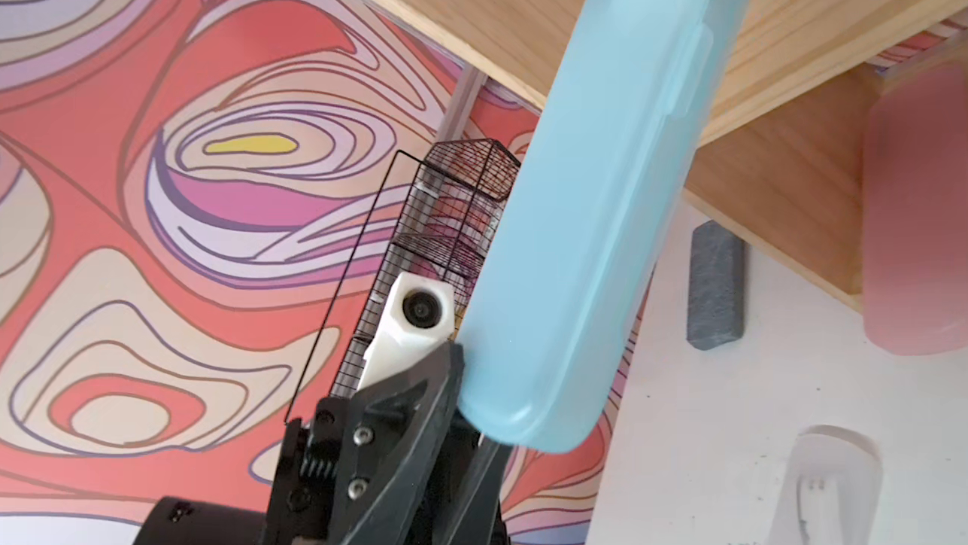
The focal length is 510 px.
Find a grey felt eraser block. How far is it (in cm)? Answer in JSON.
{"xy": [718, 250], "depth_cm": 64.6}
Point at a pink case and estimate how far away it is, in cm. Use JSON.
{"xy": [929, 309], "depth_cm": 33.8}
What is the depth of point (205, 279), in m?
0.590
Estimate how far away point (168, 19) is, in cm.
60.4
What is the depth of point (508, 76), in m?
0.308
